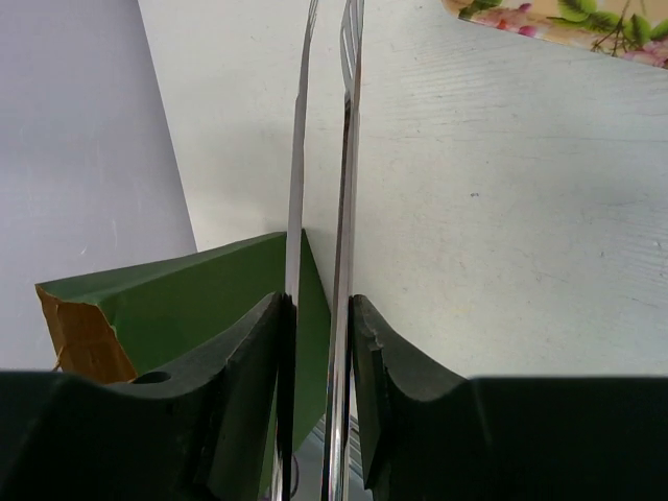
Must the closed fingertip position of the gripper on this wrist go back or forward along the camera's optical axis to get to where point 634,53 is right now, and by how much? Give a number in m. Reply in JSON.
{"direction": "forward", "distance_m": 0.052}

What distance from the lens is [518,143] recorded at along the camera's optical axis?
27.7 centimetres

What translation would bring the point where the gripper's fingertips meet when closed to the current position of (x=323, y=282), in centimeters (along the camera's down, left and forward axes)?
(1.7, 0.8, 38.0)

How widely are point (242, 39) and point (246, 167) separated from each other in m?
0.170

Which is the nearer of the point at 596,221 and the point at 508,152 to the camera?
the point at 596,221

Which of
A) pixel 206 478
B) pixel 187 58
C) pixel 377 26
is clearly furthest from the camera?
pixel 187 58

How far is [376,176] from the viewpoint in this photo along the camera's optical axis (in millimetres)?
395

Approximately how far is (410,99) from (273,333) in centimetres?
27.0

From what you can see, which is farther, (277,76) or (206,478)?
(277,76)

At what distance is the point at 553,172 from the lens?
265 mm

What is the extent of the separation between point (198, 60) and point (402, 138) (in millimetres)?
417

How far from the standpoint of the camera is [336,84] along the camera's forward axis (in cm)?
39.6

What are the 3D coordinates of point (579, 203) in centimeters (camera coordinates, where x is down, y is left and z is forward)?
(-3.4, -15.6, 25.8)

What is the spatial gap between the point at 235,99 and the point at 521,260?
43.8 cm

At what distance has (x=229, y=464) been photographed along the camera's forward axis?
76 mm

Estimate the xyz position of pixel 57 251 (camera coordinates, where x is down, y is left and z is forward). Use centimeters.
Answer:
(-1.1, 52.5, 76.8)

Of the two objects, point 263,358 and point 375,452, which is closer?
point 375,452

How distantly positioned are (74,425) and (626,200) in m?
0.284

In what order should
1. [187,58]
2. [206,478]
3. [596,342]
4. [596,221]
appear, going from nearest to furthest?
1. [206,478]
2. [596,221]
3. [596,342]
4. [187,58]

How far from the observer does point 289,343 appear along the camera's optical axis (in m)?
0.136

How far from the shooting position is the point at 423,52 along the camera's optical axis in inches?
12.28

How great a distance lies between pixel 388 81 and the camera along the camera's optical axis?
347 millimetres

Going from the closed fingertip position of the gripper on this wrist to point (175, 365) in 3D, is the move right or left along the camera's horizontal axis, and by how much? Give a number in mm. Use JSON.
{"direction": "left", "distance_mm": 26}

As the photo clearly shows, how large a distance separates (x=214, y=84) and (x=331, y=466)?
1.955 feet

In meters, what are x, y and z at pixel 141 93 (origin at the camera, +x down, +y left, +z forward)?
(-0.322, 0.381, 0.800)

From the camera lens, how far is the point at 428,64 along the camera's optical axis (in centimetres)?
31.2

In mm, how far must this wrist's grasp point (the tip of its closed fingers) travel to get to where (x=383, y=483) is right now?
80
